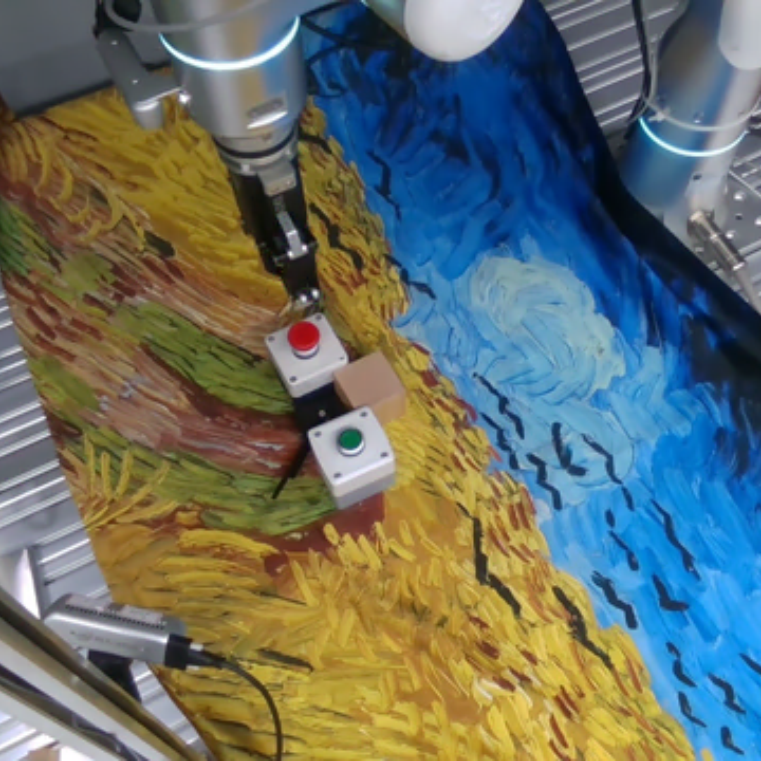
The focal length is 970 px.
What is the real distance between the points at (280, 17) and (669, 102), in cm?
50.7
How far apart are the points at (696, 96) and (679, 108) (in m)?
0.027
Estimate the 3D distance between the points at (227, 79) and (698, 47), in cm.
50.1
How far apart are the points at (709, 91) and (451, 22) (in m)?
0.464
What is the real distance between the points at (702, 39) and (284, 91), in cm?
45.1
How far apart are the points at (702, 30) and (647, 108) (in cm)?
13.7
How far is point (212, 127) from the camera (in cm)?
73.8
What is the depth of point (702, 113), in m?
1.022
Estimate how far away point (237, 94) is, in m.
0.703
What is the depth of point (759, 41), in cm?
93.4
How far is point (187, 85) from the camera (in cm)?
71.1
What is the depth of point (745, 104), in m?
1.024
